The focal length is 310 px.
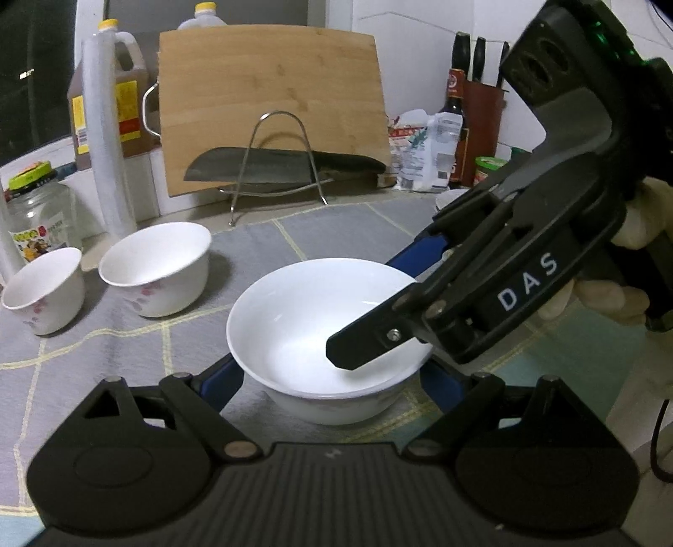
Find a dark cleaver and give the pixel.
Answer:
[286, 168]

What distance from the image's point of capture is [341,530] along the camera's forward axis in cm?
3.8

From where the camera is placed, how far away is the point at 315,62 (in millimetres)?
392

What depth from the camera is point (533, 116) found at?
0.479 m

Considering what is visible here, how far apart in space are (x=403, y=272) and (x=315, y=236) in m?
0.211

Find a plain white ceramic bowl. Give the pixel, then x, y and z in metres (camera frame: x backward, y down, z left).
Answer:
(287, 336), at (-0.188, 0.033, 0.027)

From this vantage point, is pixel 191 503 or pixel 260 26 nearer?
pixel 191 503

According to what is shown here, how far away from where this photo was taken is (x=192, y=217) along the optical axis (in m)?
0.436

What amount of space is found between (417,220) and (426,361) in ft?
1.098

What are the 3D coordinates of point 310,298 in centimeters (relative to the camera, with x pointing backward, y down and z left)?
(-19.8, 1.0, 1.4)

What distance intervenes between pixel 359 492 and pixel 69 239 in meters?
0.453

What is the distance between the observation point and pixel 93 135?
0.889 ft

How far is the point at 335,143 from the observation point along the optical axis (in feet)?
1.447

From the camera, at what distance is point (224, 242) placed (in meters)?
0.363

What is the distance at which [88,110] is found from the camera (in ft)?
0.822

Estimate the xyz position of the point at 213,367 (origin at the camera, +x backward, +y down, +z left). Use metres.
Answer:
(-0.121, 0.035, 0.049)

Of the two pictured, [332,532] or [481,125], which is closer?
[332,532]

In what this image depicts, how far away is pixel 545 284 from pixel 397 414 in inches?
5.54

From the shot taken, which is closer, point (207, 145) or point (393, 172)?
point (207, 145)

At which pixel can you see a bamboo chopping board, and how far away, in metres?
(268, 105), 0.383 metres
